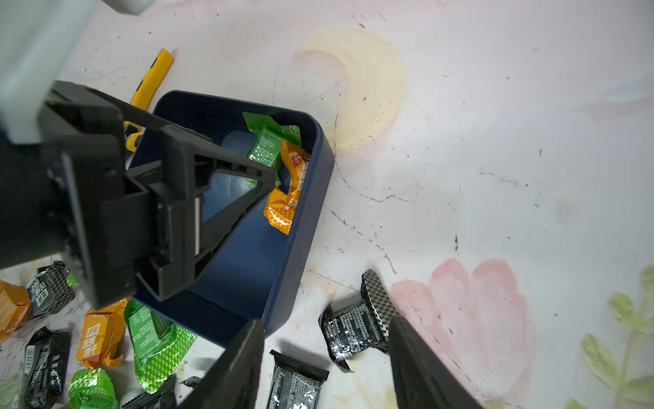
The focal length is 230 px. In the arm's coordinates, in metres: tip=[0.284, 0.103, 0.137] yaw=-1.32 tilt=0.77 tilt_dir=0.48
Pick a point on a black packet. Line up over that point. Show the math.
Black packet: pixel (353, 330)
Going straight down, the gripper lands at: (353, 298)
Gap right in the picture ≈ 0.001 m
Gap up in the picture ≈ -0.021 m
Picture right, in the arm's axes = (cos(yaw), sin(yaw)) = (cos(-1.32), sin(-1.32)) = (0.248, -0.969)
Picture up, in the arm's axes = (-sin(yaw), cos(yaw)) = (0.969, 0.248)
Move = gap right × picture right + gap up × picture up = 0.001 × (0.248, -0.969) + (-0.021) × (0.969, 0.248) = (-0.020, -0.006) m
Goal = tip + move = (0.284, 0.103) + (-0.020, -0.006) = (0.264, 0.097) m
Length of the move = √((-0.020)² + (-0.006)²) = 0.021 m
Already lined up (within 0.02 m)? 0.021 ≥ 0.02, so no
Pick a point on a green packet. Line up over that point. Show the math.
Green packet: pixel (269, 141)
Going straight down, the gripper lands at: (353, 298)
Gap right in the picture ≈ -0.082 m
Gap up in the picture ≈ 0.145 m
Picture right, in the arm's axes = (cos(yaw), sin(yaw)) = (cos(-1.32), sin(-1.32)) = (0.248, -0.969)
Picture up, in the arm's axes = (-sin(yaw), cos(yaw)) = (0.969, 0.248)
Move = gap right × picture right + gap up × picture up = -0.082 × (0.248, -0.969) + 0.145 × (0.969, 0.248) = (0.120, 0.115) m
Goal = tip + move = (0.284, 0.103) + (0.120, 0.115) = (0.404, 0.218) m
Length of the move = √(0.120² + 0.115²) = 0.166 m
Already lined up (within 0.02 m)? 0.166 ≥ 0.02, so no
